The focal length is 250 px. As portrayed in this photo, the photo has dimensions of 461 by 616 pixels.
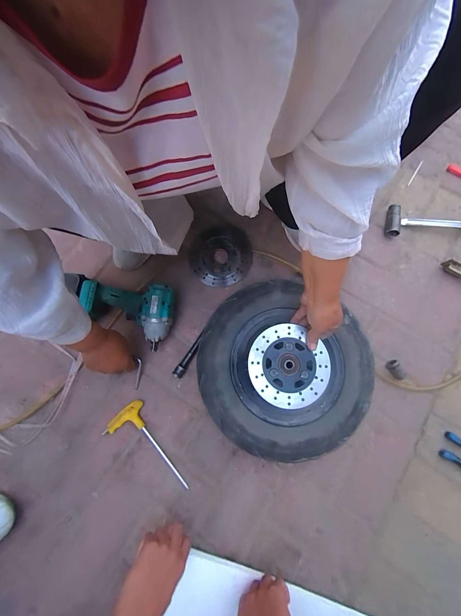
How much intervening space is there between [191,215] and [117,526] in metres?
0.65

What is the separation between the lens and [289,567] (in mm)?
490

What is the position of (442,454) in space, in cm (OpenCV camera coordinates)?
(44.1, 30.3, 51.4)

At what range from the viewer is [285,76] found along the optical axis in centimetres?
12.7

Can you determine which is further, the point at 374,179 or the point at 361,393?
the point at 361,393

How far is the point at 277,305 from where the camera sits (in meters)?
0.49

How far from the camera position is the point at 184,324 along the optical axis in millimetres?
583

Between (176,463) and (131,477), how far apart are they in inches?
3.89

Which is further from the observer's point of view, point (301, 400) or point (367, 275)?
point (367, 275)

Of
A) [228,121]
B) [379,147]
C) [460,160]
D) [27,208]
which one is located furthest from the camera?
[460,160]

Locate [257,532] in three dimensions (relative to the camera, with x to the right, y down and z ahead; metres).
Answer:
(0.054, 0.442, 0.505)

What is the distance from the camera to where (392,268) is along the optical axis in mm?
596

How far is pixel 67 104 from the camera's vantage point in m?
0.16

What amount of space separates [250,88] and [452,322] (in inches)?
27.38

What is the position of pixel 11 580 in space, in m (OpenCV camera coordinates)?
(-0.417, 0.518, 0.503)

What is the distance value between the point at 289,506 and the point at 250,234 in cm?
60.0

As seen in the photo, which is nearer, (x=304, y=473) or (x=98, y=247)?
(x=304, y=473)

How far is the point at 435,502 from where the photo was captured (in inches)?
19.73

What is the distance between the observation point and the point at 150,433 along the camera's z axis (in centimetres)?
53.9

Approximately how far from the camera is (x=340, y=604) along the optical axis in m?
0.47

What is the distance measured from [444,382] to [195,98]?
27.81 inches

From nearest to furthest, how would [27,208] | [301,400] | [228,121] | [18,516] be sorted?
1. [228,121]
2. [27,208]
3. [301,400]
4. [18,516]

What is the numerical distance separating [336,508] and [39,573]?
592mm
